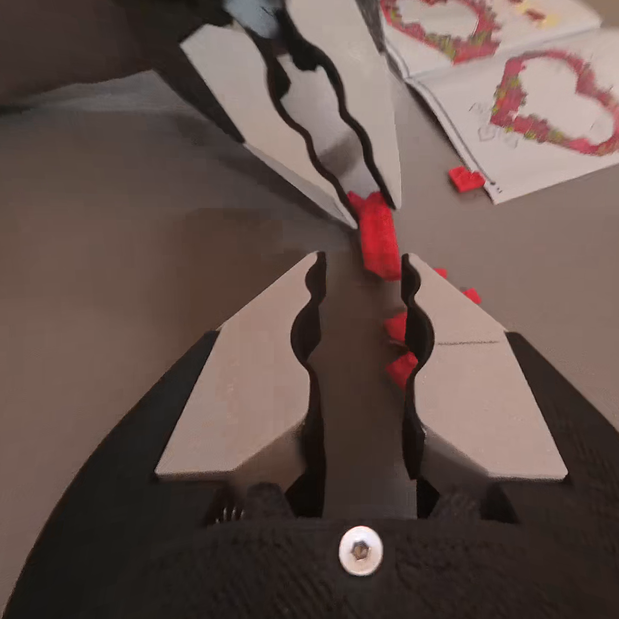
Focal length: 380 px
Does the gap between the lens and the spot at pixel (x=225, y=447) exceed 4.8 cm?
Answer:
Yep
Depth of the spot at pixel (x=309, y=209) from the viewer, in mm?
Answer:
Approximately 213 mm
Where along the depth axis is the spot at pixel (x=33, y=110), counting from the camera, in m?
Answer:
Approximately 0.281 m
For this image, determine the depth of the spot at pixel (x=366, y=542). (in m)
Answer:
Approximately 0.053 m
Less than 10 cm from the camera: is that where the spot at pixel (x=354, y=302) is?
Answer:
Nope
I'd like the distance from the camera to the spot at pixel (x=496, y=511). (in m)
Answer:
Approximately 0.062 m
